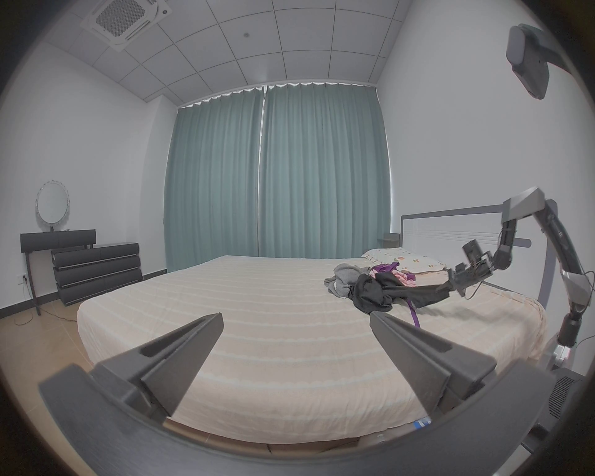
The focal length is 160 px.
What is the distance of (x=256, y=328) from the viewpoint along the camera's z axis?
456 millimetres

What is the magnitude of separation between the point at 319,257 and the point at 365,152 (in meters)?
1.485

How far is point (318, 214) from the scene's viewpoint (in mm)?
1957

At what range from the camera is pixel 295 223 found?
1.987 meters

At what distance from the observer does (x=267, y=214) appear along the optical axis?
199.9 cm

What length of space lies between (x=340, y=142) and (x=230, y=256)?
6.364 feet

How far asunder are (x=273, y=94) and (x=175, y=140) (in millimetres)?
1747

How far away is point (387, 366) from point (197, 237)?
2478 mm

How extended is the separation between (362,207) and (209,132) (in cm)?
245.3

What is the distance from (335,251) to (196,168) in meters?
2.317

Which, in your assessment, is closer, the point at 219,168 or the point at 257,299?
the point at 257,299

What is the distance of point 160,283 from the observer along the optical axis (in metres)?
0.719

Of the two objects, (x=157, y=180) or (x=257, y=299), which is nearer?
(x=257, y=299)

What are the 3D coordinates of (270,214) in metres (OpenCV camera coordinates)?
(-0.336, -0.297, 1.997)

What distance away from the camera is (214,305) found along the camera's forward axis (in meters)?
0.577

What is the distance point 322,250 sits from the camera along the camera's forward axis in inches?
78.31

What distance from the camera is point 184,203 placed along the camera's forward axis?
2077 millimetres

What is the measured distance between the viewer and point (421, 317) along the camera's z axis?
44.9cm

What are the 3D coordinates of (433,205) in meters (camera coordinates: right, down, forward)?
(1.130, -0.264, 1.064)

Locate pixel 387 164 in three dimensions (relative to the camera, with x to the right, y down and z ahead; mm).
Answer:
(1182, -959, 1815)

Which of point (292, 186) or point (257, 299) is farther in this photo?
point (292, 186)
